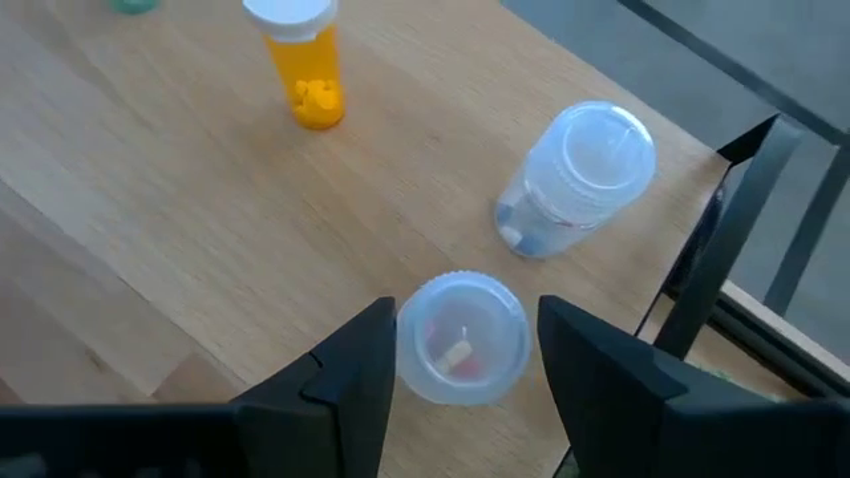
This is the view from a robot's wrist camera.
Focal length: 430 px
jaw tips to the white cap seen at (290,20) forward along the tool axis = 3.3cm.
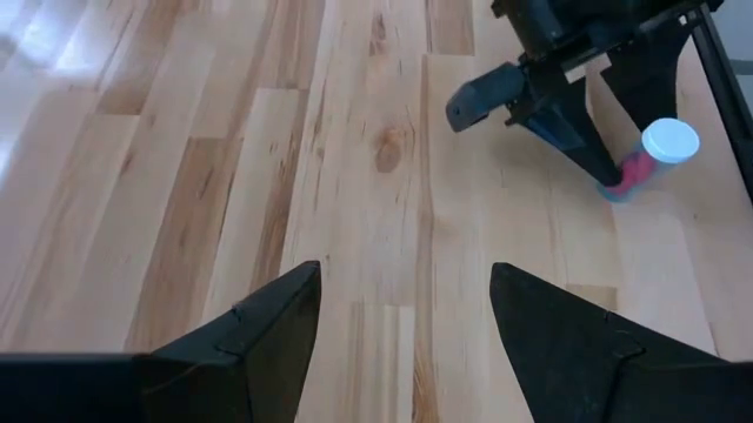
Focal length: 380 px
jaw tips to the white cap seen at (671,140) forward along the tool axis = 11.3cm.
